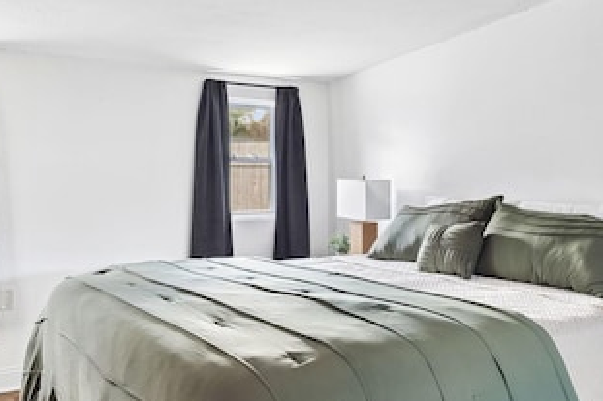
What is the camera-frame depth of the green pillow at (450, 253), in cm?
316.0
